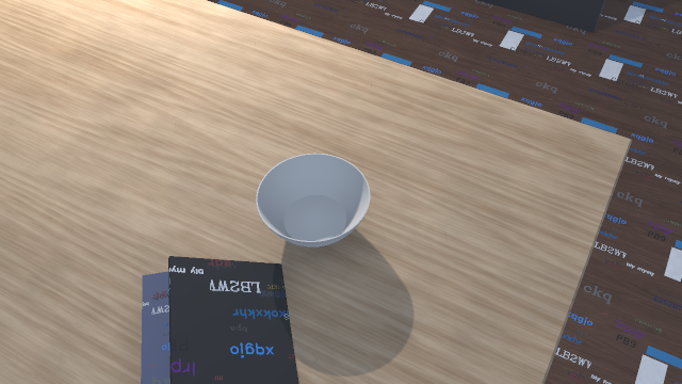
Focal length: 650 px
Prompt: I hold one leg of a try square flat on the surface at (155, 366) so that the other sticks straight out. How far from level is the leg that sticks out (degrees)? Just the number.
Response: 90

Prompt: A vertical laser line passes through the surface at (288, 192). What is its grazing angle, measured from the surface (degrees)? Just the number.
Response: 36

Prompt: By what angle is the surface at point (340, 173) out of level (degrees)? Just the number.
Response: 62

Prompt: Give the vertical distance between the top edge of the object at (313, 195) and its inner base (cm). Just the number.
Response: 3.6

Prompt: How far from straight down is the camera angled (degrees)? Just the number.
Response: 39

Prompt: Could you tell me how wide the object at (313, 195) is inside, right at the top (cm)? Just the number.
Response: 10.0

